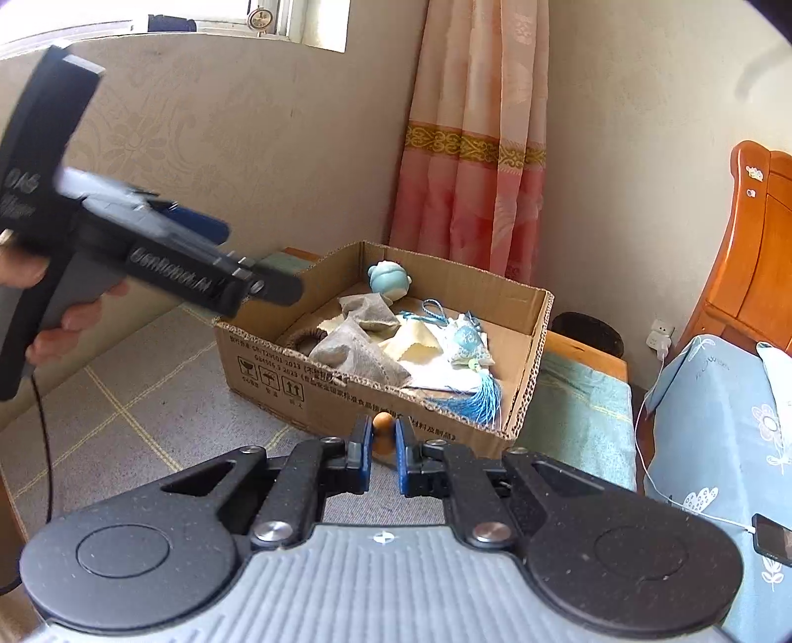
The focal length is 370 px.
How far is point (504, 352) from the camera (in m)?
0.393
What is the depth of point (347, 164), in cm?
67.3
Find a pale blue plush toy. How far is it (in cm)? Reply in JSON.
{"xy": [389, 280], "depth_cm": 42.8}
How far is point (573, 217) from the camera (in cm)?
102.1
